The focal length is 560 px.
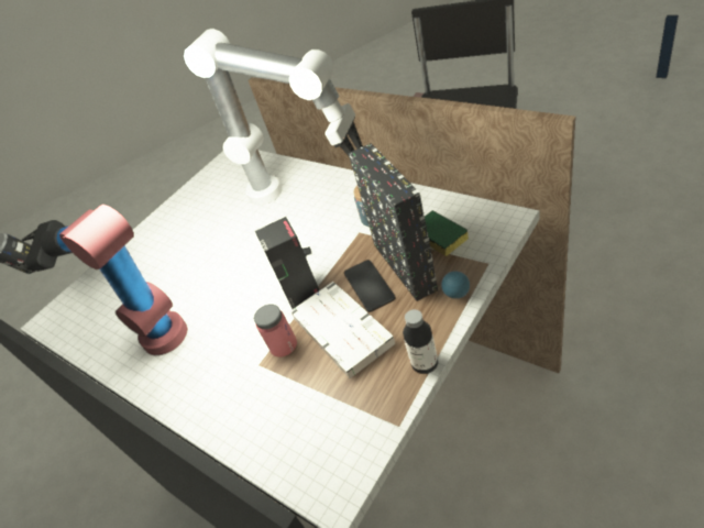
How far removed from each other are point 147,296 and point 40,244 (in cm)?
43.5

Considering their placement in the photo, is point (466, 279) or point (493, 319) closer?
point (466, 279)

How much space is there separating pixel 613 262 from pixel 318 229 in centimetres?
144.0

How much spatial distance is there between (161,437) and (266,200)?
31.85 inches

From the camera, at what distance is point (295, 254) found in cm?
113.1

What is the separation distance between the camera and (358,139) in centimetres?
134.7

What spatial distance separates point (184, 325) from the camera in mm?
1240

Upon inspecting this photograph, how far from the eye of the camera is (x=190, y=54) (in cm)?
123.3

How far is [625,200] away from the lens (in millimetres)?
2485

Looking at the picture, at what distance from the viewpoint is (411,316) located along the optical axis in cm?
95.6

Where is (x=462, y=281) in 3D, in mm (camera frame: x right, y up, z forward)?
(220, -34, 1105)

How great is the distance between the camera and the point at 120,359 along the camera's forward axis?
1244 mm

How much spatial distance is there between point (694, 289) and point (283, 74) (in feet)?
5.768

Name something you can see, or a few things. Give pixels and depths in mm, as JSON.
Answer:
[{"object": "box", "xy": [287, 261], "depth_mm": 1133}, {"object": "phone", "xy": [370, 285], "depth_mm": 1213}, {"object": "sponge", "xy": [444, 233], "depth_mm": 1239}, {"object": "bottle", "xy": [419, 343], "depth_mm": 968}]

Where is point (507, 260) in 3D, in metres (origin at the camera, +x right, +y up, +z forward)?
(0.332, 0.008, 1.183)

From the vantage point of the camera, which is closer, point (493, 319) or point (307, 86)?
point (307, 86)

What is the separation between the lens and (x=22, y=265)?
1.417m

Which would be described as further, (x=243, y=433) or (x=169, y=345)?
(x=169, y=345)
